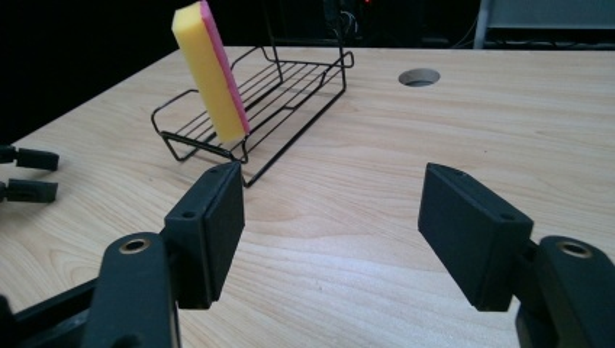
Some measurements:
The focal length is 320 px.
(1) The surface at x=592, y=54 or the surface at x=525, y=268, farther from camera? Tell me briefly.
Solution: The surface at x=592, y=54, it's more distant.
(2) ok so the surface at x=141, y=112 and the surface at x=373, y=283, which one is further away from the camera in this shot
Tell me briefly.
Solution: The surface at x=141, y=112, I'd say.
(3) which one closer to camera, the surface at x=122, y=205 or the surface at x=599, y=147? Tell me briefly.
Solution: the surface at x=599, y=147
